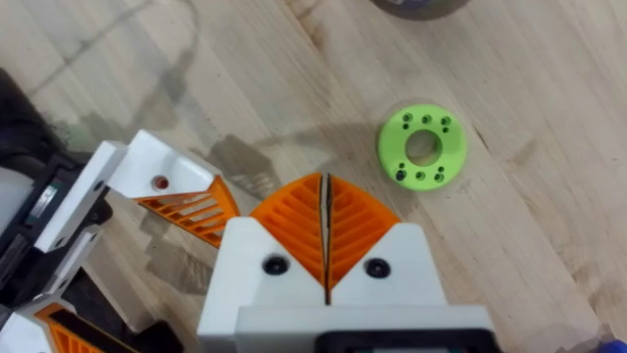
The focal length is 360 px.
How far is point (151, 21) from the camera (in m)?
0.374
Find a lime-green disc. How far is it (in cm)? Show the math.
Location: (421, 117)
Endpoints: (378, 148), (466, 148)
Size in the image = 466 - 378 = 88 px
Physical size ~ 8.9 cm
Distance = focal length * physical size / size in the image = 360 * 8.9 / 88 = 36.4 cm
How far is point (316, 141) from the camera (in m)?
0.384
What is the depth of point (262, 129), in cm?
38.4
